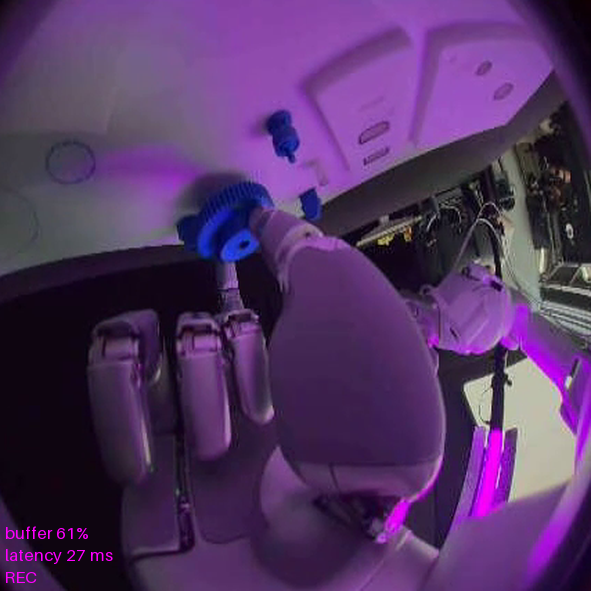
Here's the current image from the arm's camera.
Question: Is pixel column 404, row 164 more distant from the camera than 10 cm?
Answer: Yes

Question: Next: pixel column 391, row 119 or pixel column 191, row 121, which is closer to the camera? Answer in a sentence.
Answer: Pixel column 191, row 121 is closer to the camera.

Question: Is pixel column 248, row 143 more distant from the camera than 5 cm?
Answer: Yes

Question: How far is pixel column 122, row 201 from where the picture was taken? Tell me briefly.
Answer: About 7.3 cm from the camera.

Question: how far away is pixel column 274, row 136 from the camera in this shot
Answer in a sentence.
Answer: The depth is 8.2 cm.

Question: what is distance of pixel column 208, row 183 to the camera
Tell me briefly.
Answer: About 10.5 cm.

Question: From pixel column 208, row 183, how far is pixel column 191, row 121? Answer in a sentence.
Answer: They're about 4.8 cm apart.

